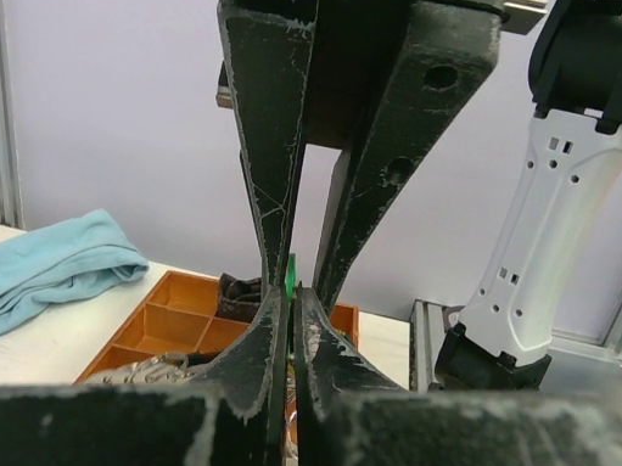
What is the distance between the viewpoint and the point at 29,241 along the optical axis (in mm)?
626

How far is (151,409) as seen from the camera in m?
0.032

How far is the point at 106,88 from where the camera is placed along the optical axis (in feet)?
2.385

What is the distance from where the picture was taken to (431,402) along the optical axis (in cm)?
3.3

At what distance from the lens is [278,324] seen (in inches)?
4.36

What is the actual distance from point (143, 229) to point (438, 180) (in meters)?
0.491

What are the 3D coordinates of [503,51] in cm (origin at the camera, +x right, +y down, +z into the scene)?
(24.9, -23.5, 62.0)

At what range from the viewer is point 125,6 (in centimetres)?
67.9

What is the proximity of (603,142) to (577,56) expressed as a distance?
6.2cm

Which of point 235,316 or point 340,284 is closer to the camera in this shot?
point 340,284

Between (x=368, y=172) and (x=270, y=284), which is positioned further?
(x=270, y=284)

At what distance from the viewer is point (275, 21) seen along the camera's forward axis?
0.105 meters

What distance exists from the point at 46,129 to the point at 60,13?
7.22 inches

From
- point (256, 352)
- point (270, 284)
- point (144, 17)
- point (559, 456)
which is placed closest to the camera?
point (559, 456)

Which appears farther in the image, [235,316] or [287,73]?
[235,316]

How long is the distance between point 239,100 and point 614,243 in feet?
2.338

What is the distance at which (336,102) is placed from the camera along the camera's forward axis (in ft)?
0.505

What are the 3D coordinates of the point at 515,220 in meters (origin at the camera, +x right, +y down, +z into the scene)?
(0.160, -0.010, 0.375)

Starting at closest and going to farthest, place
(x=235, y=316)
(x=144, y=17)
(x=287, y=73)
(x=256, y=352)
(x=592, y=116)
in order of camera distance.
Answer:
(x=256, y=352)
(x=287, y=73)
(x=592, y=116)
(x=235, y=316)
(x=144, y=17)

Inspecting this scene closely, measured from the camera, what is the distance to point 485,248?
715mm

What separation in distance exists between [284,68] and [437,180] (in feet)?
1.993

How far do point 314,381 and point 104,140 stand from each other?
77.9cm

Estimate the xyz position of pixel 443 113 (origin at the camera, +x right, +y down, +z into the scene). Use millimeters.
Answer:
(34, -31, 122)
